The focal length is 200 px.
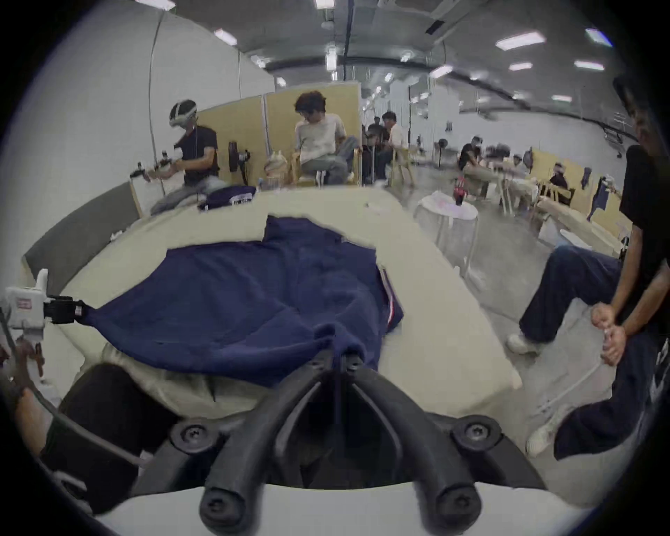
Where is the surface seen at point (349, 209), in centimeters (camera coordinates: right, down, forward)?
(5.7, -23.4, 77.4)

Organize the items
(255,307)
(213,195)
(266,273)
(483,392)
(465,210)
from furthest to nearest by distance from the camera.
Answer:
(213,195), (465,210), (266,273), (255,307), (483,392)

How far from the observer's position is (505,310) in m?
0.880

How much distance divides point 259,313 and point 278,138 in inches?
83.38

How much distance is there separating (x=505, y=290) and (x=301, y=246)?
1.361 m

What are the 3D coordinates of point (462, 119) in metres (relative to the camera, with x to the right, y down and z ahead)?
(4.927, -5.716, 5.158)

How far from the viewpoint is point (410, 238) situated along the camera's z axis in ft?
1.856

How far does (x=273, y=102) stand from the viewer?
60.24 inches

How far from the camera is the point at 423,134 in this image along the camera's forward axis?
227.61 inches

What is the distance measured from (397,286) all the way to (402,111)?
25.842 feet

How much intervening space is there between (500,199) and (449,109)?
5.682m

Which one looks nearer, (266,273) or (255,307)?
(255,307)

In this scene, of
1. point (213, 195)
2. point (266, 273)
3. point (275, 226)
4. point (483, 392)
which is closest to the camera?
point (483, 392)

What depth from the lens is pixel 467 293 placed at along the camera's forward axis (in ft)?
1.192

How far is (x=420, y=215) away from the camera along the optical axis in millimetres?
968

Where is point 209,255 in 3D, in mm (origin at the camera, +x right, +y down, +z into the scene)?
(-344, -34, 474)

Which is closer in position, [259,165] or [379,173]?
[259,165]

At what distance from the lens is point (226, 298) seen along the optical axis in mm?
349

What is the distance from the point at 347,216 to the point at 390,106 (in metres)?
7.397

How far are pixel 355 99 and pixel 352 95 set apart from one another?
47mm

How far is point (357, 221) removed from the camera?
2.192ft

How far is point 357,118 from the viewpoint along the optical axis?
1578 millimetres

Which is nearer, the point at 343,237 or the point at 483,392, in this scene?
the point at 483,392
